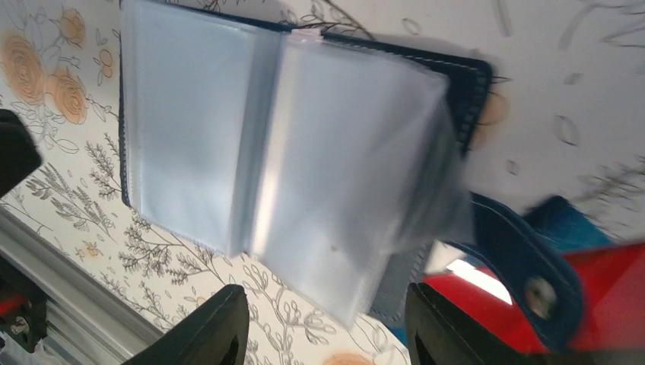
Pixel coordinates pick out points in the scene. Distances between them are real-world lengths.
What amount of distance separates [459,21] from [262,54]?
0.066 m

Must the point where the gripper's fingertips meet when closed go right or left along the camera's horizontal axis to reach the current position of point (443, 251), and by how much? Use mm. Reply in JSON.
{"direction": "right", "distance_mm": 43}

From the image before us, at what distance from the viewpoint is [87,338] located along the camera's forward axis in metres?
0.250

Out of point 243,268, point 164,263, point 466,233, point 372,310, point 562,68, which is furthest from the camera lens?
point 164,263

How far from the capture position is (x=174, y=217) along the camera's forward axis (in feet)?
0.484

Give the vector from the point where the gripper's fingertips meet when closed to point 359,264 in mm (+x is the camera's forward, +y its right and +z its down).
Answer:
(26, 11, -5)

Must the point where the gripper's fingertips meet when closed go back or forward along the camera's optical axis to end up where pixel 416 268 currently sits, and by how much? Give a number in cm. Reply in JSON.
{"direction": "forward", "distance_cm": 2.8}

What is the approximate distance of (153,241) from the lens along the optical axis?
0.625 ft

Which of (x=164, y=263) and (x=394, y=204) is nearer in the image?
(x=394, y=204)

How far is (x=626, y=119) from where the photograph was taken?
0.298 ft

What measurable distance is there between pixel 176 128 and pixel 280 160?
0.048 m

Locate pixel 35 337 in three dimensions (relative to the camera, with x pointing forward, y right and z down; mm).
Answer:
(271, -242, 127)

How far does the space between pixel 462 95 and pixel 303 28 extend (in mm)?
61

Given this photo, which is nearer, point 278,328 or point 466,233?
point 466,233

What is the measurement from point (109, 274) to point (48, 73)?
0.129 m

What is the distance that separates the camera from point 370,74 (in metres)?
0.105

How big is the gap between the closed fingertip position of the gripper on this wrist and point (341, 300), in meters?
0.039

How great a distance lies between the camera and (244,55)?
0.116 metres

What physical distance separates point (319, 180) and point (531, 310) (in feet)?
0.243

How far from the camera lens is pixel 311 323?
159mm

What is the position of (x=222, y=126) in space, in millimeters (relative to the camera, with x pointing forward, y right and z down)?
(126, -39, -23)

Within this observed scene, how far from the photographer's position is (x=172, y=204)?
0.146 m

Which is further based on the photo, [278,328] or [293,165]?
[278,328]

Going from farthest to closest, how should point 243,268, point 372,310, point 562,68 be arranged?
1. point 243,268
2. point 372,310
3. point 562,68

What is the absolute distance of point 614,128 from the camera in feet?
0.303

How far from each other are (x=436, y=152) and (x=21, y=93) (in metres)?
0.247

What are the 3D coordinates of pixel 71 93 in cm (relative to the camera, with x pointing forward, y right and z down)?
(18.2, -14.3, -5.2)
